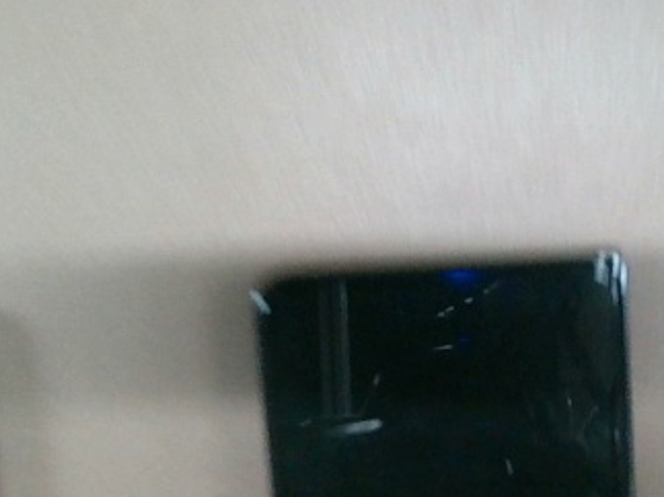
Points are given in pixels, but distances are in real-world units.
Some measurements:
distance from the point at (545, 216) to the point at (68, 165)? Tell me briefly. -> About 0.099 m apart.
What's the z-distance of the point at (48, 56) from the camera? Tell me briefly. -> Close to 0.176 m.
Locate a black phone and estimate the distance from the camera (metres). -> (443, 438), 0.154 m
